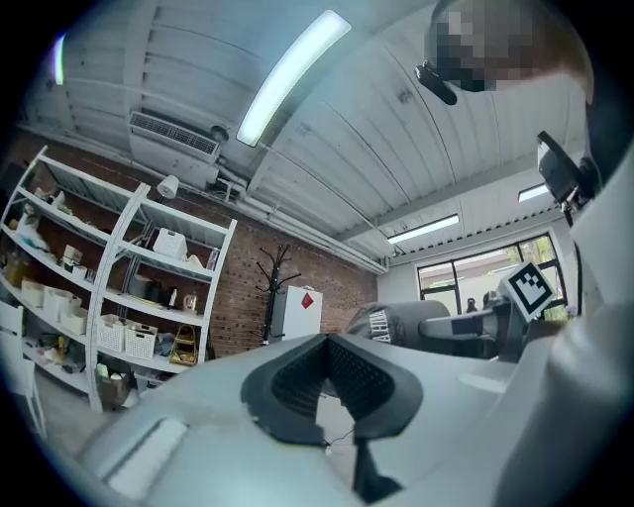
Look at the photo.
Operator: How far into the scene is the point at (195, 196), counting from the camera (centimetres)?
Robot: 163.8 cm
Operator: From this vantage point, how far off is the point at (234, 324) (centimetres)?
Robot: 163.5 cm
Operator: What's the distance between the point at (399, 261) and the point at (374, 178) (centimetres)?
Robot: 264.2 cm
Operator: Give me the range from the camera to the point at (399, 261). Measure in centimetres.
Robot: 369.0 cm
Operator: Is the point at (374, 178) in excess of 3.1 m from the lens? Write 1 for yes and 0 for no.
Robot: 0
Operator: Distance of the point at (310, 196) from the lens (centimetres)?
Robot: 217.6 cm
